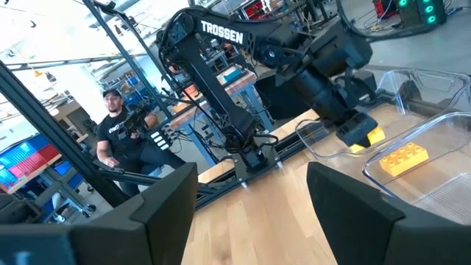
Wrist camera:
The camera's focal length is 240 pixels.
does the yellow brick at x=406, y=157 fall within 0.9 m of gripper tips
=> Yes
Estimate the straight-line distance from the gripper tips to the yellow block at x=375, y=135. Measure in m.
=> Around 0.38 m
